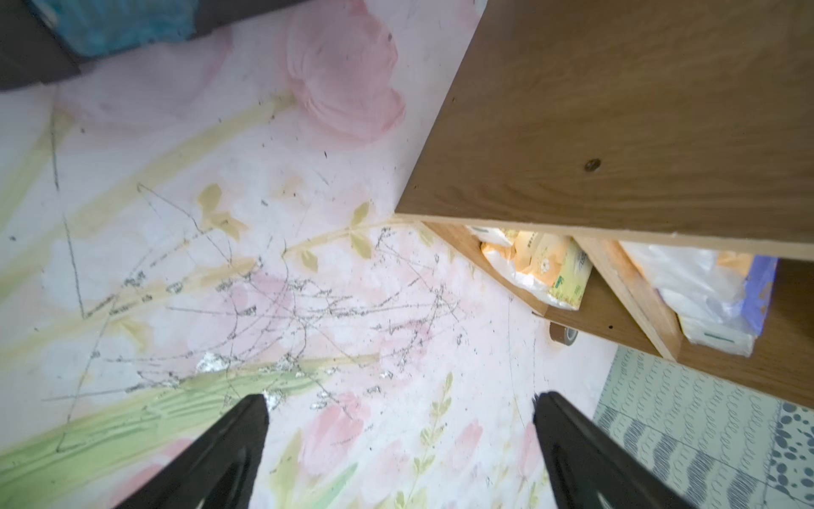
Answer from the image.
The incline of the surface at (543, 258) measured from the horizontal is 9 deg.
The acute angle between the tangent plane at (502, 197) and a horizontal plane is 89 deg.
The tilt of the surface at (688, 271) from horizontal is 81 deg.
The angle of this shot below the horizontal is 52 deg.
